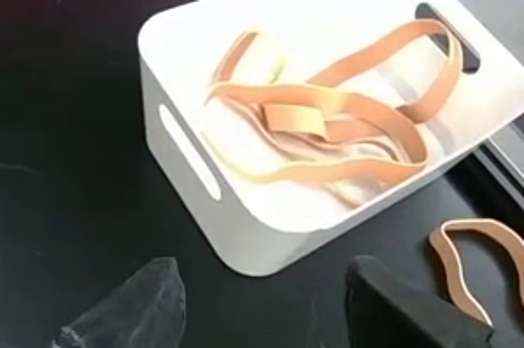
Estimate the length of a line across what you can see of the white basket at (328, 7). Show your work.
Real size ≈ 20.5 cm
Edge pixels: (166, 173), (457, 1)
Size in pixels = √((457 - 166)² + (173 - 1)²) = 338 px
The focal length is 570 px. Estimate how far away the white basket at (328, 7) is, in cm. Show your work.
Depth = focal length × real size / size in pixels = 570 × 20.5 / 338 = 34.6 cm
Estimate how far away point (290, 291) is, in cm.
32.1
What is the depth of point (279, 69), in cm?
35.6
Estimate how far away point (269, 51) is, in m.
0.352
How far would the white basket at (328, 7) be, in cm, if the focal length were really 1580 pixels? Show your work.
Depth = focal length × real size / size in pixels = 1580 × 20.5 / 338 = 95.8 cm
